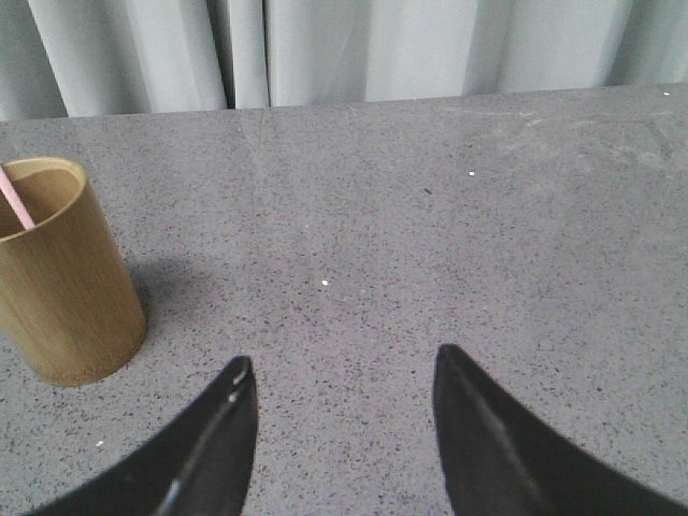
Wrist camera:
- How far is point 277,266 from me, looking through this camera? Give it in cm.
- about 43.2 centimetres
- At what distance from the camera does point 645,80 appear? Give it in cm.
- about 67.9 centimetres
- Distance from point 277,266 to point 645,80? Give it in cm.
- about 55.3 centimetres
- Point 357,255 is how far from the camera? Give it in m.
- about 0.440 metres
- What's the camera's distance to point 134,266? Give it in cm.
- about 43.6 centimetres
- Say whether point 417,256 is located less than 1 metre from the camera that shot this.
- yes
